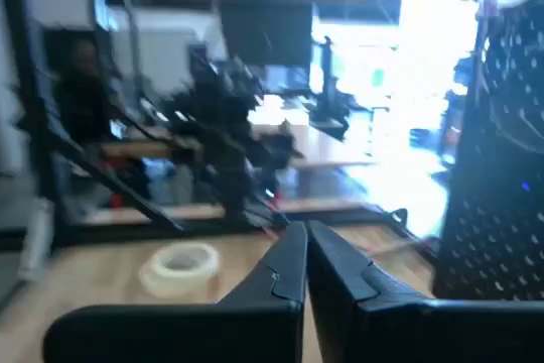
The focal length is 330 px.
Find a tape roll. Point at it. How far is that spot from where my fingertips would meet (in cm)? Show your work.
Where the fingertips would meet: pixel (316, 234), depth: about 10.9 cm
Tape roll: pixel (181, 266), depth: about 57.7 cm
Forward = object depth - fingertip depth = 57.7 - 10.9 = 46.8 cm
Right of the fingertips: about -19.1 cm
Down from the fingertips: about 13.6 cm
Straight-line distance = sqrt(forward^2 + right^2 + down^2) = sqrt(46.8^2 + (-19.1)^2 + 13.6^2) = 52.3 cm
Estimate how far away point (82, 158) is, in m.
0.64
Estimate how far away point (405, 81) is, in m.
4.63
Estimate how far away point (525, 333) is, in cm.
3.6
